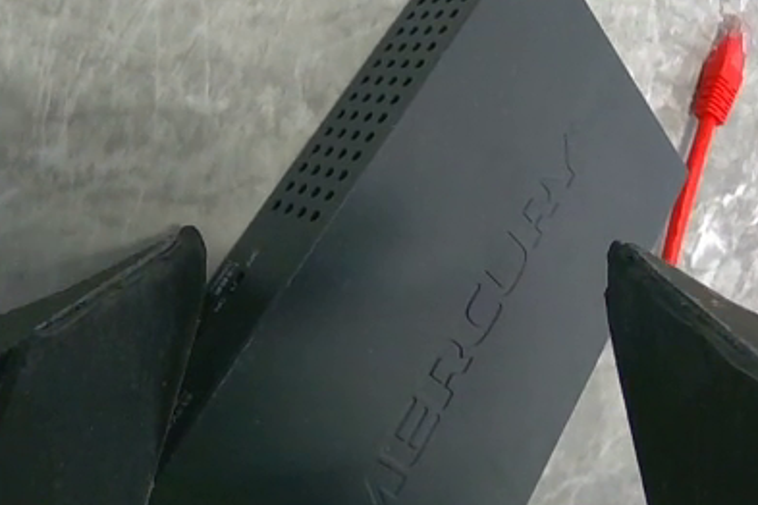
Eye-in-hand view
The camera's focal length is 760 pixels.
Are my fingertips within 5 centimetres of the black box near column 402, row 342? Reply YES or NO. YES
